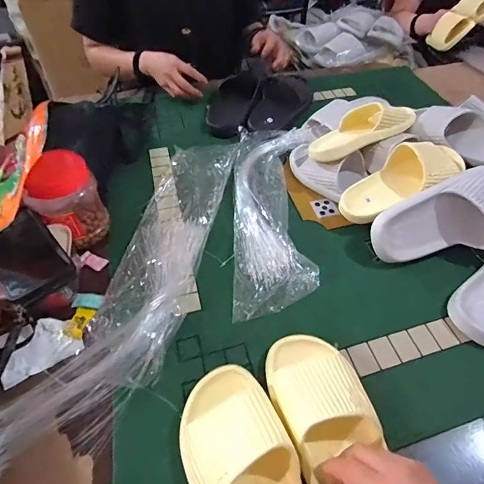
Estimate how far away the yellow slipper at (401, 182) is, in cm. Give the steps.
Edge pixels: (340, 213), (453, 149)
Real size across the line of sight ≈ 22.7 cm
Apparent size = √((453 − 340)² + (213 − 149)²) = 130 px
Focal length ≈ 360 px
Distance = focal length × real size ÷ apparent size = 360 × 22.7 ÷ 130 = 62.9 cm
